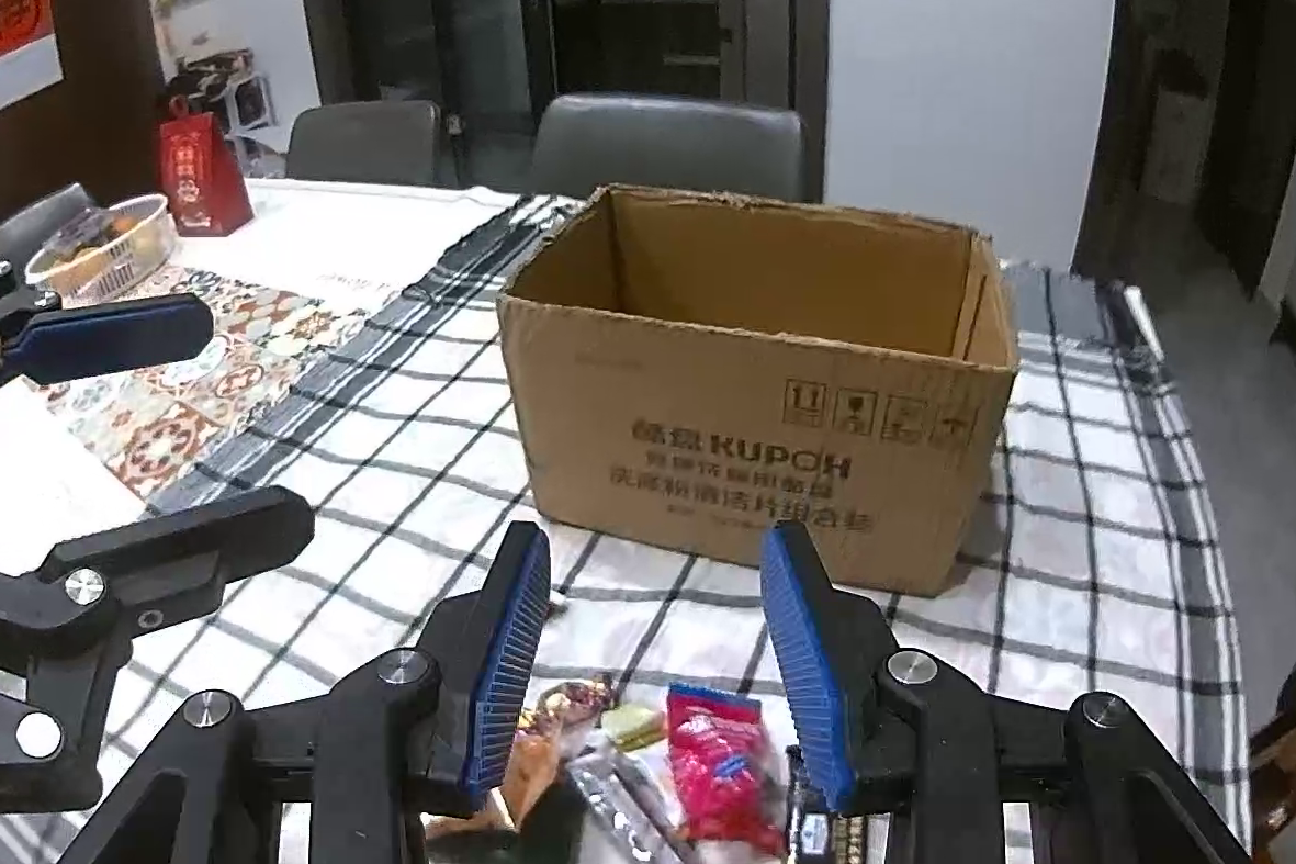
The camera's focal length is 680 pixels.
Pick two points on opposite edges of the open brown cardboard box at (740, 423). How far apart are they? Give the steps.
Real span ≈ 20.8 cm
Opposite edges: (714, 558), (784, 201)
Apparent span = √((784 − 714)² + (558 − 201)²) = 364 px
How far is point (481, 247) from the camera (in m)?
0.728
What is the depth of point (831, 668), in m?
0.082
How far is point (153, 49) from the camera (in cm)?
169.7
